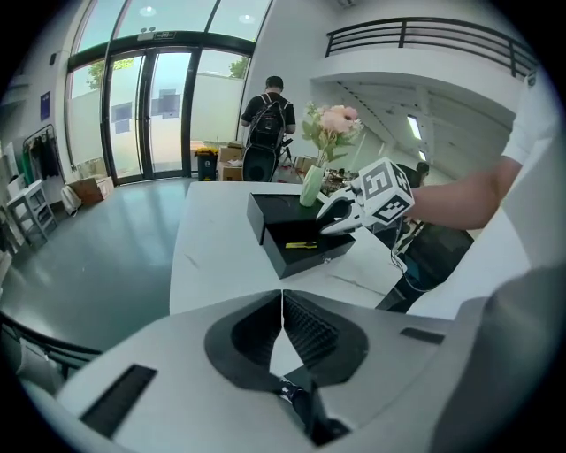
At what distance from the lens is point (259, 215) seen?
326mm

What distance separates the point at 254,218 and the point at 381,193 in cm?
30.0

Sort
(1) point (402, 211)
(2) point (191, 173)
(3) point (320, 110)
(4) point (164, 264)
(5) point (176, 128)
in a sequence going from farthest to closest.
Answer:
1. (2) point (191, 173)
2. (5) point (176, 128)
3. (4) point (164, 264)
4. (3) point (320, 110)
5. (1) point (402, 211)

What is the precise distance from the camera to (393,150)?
391.5cm

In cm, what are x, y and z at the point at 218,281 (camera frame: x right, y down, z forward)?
(-12.6, 11.1, 23.7)

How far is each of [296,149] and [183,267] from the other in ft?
10.262

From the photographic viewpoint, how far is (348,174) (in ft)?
13.904

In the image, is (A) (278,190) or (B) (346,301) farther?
(A) (278,190)

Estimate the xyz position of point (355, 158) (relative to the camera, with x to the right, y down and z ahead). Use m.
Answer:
(2.475, -2.300, 3.983)

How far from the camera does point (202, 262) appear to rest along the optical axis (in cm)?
25.9

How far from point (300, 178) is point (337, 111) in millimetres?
2229

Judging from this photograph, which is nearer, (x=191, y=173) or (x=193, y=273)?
(x=193, y=273)

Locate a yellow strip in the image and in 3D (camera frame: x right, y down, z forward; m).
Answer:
[301, 245], at (0.050, 0.054, 0.360)

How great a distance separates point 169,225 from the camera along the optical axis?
1.244 meters

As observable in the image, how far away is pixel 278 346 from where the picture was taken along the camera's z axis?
17.0 centimetres

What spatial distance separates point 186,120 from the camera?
5.477 feet

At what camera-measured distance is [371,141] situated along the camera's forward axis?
3792 millimetres

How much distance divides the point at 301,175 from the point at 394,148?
4739 millimetres
